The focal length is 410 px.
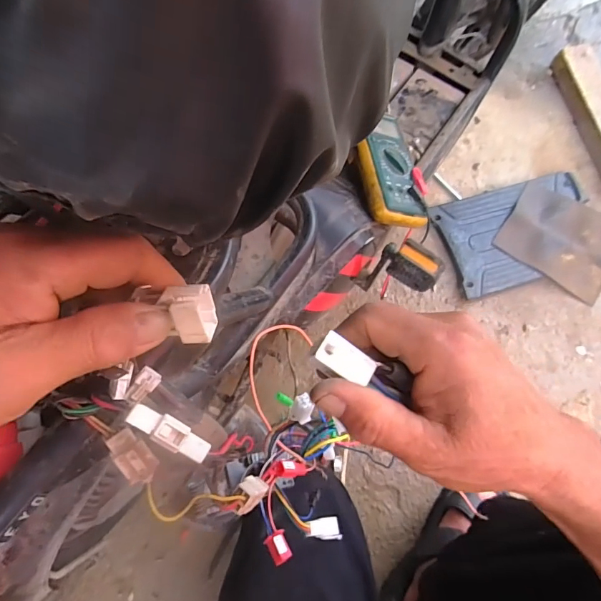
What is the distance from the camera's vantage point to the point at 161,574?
68.8 centimetres

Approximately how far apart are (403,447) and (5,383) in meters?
0.16

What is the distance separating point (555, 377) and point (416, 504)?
377 millimetres

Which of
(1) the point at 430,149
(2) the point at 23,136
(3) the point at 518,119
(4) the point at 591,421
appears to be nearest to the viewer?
(2) the point at 23,136

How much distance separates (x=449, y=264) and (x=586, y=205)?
1.176ft

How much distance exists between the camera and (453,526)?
25.88 inches

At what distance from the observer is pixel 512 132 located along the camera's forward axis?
997mm

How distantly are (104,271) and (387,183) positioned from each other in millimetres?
443

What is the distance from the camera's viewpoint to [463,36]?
97.2 centimetres

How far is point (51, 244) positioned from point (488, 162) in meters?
1.03

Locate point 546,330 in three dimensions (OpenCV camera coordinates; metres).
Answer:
(0.503, 0.062, 0.837)

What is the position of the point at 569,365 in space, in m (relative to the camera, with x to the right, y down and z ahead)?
(0.539, 0.130, 0.821)

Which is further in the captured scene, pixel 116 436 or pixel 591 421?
pixel 591 421

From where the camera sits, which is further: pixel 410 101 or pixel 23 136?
pixel 410 101

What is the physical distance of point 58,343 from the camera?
15.0 cm

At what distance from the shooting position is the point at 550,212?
0.90 meters

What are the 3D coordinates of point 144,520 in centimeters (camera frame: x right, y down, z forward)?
(-27.0, 38.0, 70.7)

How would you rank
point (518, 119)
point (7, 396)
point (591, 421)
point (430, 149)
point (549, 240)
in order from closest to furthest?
point (7, 396) → point (430, 149) → point (591, 421) → point (549, 240) → point (518, 119)

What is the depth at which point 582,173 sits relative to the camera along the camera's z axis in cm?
96.5

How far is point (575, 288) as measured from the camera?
33.65 inches

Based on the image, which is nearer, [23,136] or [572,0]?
[23,136]

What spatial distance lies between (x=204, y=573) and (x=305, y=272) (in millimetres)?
575

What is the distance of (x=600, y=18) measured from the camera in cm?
112.2
